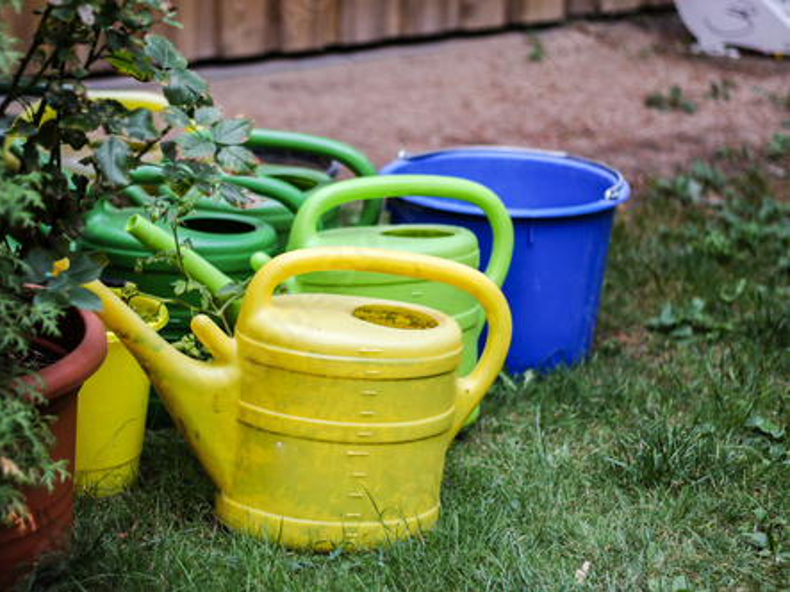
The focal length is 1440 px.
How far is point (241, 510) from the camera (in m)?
1.822
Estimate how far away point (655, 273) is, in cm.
278.5
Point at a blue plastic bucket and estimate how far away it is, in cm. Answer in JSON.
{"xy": [541, 243], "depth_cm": 225.7}
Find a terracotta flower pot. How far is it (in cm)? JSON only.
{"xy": [65, 427], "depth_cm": 165.1}
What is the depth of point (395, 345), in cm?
173.3
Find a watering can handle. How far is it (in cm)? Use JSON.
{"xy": [400, 270], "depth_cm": 178.9}
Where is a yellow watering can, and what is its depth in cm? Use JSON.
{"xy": [325, 398], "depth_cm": 174.3}
